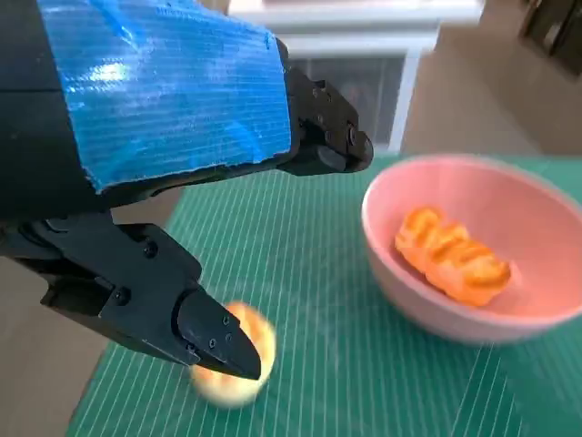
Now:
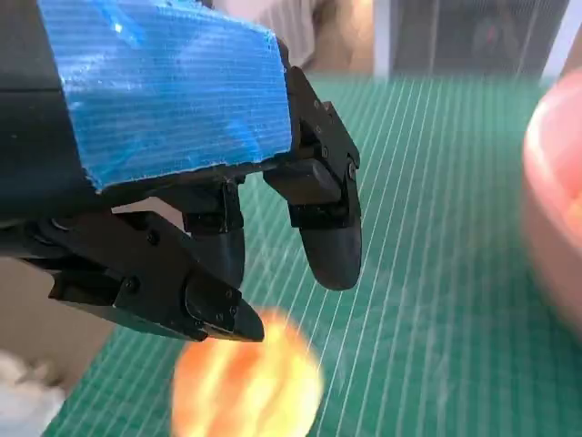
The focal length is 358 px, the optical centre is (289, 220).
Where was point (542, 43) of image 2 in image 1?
[390, 102]
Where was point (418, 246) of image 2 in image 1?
[314, 273]
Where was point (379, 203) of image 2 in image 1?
[286, 246]
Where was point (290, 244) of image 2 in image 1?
[227, 281]
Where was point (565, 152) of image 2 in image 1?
[386, 212]
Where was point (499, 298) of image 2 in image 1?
[363, 300]
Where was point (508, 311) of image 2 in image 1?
[368, 307]
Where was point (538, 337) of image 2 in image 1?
[384, 319]
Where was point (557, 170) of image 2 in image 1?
[384, 222]
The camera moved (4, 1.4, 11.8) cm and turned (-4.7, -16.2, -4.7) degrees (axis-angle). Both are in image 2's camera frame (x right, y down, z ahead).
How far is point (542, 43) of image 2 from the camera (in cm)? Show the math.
Match in image 1: (390, 102)
Lens distortion: small
Corrected for the turn = (390, 102) rotated by (4.7, 16.2, 4.7) degrees = (531, 64)
Shift in y = 64 − 43 = 21 px
Pixels from centre = 64 − 220 = -156 px
Depth = (focal length × move down − pixels from centre × move ahead) / shift = (358 × 1.4 − (-156) × 11.8) / 21 = (501.2 − (-1840.8)) / 21 = 2342 / 21 = 111.5 cm
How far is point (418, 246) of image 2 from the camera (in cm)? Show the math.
Match in image 1: (314, 273)
Lens distortion: small
Corrected for the turn = (314, 273) rotated by (4.7, 16.2, 4.7) degrees = (416, 252)
Shift in y = 252 − 246 = 6 px, too small to triangulate
Estimated depth ≈ 25.5 cm
